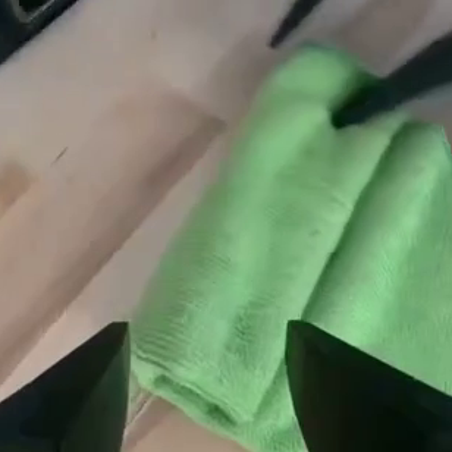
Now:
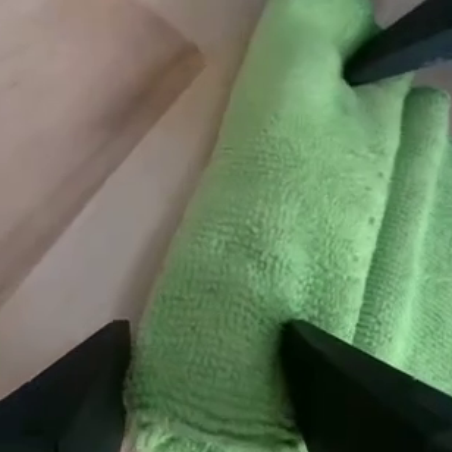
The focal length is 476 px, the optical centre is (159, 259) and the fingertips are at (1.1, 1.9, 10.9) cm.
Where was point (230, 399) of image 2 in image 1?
[199, 358]
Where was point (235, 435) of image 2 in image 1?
[206, 384]
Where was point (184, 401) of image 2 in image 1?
[168, 356]
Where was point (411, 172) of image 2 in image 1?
[383, 197]
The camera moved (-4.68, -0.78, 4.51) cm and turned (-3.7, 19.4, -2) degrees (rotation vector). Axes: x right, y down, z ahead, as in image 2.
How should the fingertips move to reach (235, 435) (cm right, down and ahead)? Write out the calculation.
In image 1: (206, 384)
Lens distortion: small
With the camera's turn undone = (206, 384) rotated by (3.7, -19.4, 2) degrees = (39, 353)
Parallax in x = 39 - 235 = -196 px
Pixels from centre = 39 - 159 = -120 px
Depth = (focal length * move right - pixels from centre * move ahead) / parallax = (476 * (-4.68) - (-120) * 4.51) / (-196) = (-2227.68 - (-541.2)) / (-196) = -1686.48 / (-196) = 8.6 cm
Right of the camera = (x - centre x) * depth / focal length = (235 - 159) * 8.6 / 476 = 1.4 cm
Down from the camera = (y - centre y) * depth / focal length = (435 - 259) * 8.6 / 476 = 3.2 cm
Offset = (right, down, depth) - fingertips = (1.4, 3.2, 8.6) - (1.1, 1.9, 10.9) = (0.3, 1.3, -2.3) cm
If I closed now, would that point be between the fingertips? maybe
